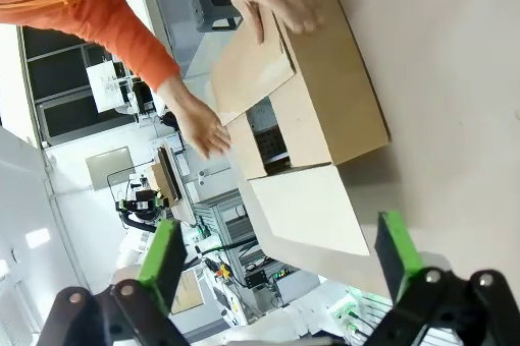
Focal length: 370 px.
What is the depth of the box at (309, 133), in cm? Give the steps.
Physical size: about 34.8 cm
Endpoints: (262, 18), (358, 253)
Size in pixels = sqrt((358 - 262)^2 + (253 - 18)^2) = 254 px
Distance from the camera = focal length * physical size / size in pixels = 370 * 34.8 / 254 = 50.7 cm
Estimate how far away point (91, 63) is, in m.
5.754
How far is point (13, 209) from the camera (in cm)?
348.3
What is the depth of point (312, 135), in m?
0.459
